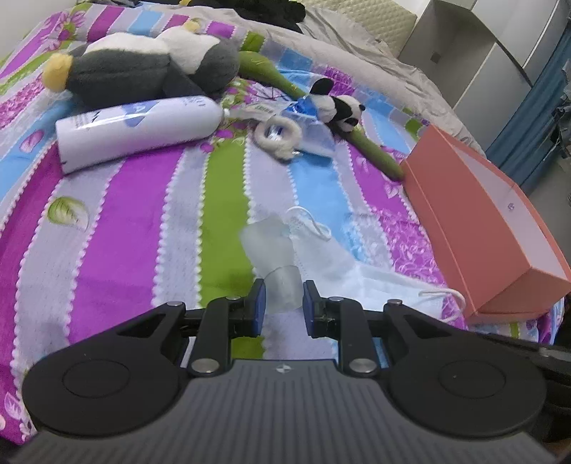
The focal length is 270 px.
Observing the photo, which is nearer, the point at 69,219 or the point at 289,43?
the point at 69,219

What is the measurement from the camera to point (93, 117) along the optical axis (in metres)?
0.20

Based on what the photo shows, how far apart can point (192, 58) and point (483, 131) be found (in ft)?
8.01

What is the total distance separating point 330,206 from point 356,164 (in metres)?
0.14

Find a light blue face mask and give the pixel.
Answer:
(375, 282)

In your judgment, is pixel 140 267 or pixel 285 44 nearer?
pixel 140 267

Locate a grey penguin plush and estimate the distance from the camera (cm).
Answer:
(143, 68), 25.8 cm

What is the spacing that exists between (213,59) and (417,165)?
0.37m

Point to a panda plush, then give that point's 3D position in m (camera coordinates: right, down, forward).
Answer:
(335, 105), at (0.082, -0.191, 0.395)

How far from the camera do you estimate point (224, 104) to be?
0.38 metres

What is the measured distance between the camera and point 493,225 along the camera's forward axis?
240mm

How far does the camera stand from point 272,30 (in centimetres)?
62.2

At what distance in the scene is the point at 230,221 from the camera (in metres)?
0.25

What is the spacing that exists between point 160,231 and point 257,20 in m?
0.88

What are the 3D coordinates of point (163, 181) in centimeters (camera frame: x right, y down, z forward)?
(-12.5, -4.4, 25.3)

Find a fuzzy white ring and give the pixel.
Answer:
(278, 137)

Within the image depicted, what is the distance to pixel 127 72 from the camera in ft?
0.79

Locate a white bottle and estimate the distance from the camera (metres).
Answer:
(139,129), 0.242 metres

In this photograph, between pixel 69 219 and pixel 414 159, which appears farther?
pixel 414 159

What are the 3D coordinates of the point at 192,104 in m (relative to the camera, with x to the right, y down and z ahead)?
(-0.112, -0.145, 0.287)

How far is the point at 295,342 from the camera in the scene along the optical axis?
7.50 inches

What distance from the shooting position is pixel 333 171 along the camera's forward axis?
0.37m
